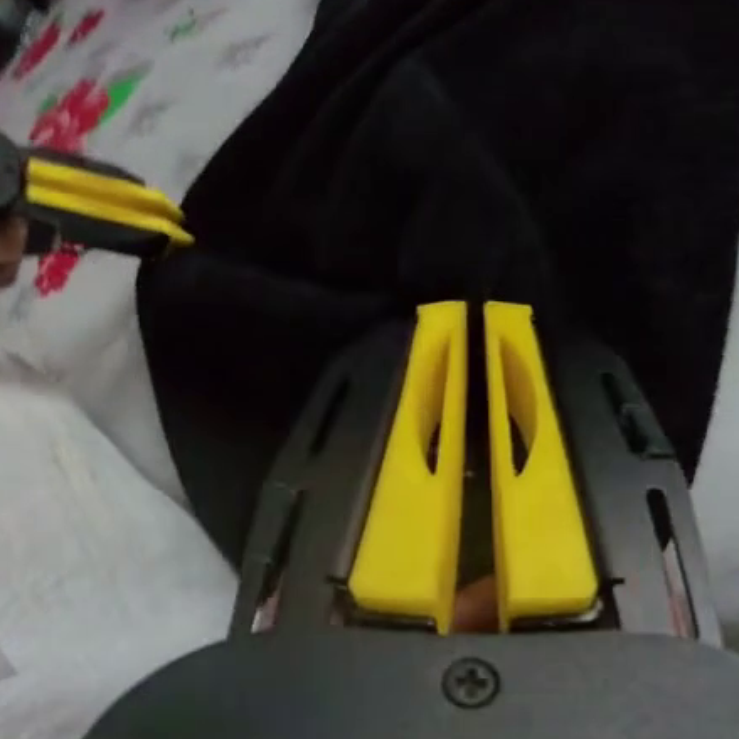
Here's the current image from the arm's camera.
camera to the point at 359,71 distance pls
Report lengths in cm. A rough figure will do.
28cm
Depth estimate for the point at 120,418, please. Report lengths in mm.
354mm
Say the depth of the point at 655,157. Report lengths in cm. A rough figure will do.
22cm
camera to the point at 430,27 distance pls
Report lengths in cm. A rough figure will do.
27cm
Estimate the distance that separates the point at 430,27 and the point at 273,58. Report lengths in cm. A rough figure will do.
19cm
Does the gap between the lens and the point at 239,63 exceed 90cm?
no
